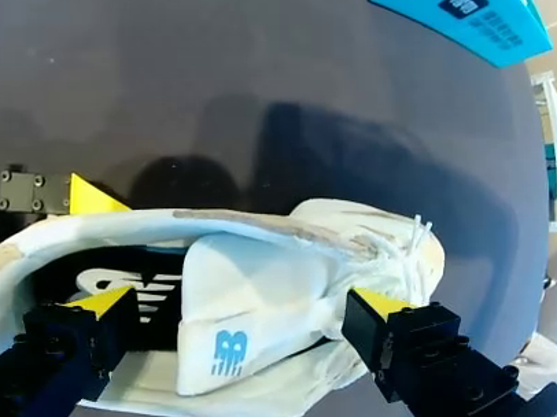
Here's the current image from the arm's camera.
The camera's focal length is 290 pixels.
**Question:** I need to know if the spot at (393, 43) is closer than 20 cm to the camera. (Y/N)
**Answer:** N

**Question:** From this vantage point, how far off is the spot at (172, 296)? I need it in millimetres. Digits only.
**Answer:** 137

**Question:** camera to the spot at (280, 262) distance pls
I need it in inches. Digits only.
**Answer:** 4.4

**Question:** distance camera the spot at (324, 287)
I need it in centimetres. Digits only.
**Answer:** 12.2

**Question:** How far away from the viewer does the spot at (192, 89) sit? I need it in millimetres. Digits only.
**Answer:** 178

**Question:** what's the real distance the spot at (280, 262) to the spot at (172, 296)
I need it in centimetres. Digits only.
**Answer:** 6.5

